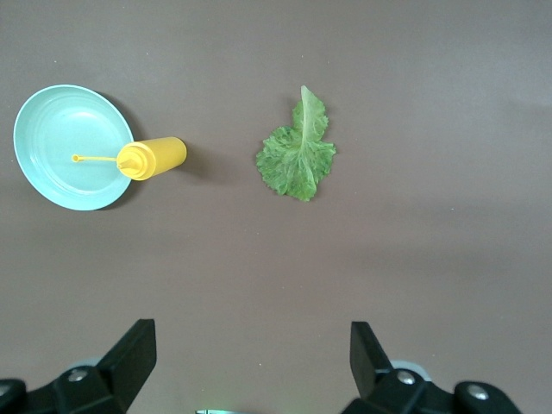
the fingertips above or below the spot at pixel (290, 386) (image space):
above
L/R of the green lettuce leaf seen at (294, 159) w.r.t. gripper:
right
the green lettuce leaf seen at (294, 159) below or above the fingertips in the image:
above
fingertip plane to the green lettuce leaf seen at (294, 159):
37.7 centimetres
